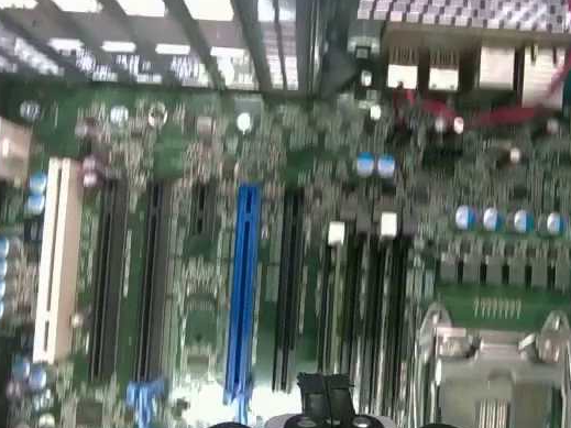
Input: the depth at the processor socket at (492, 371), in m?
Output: 0.186 m.
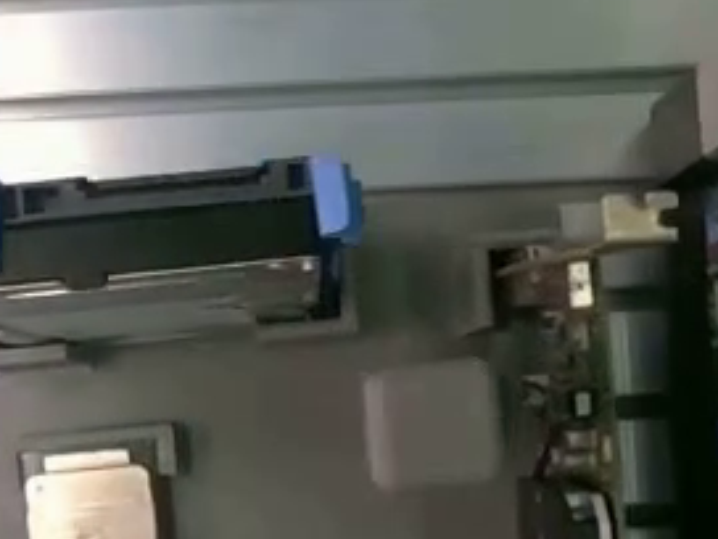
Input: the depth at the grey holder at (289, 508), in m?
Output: 0.360 m.
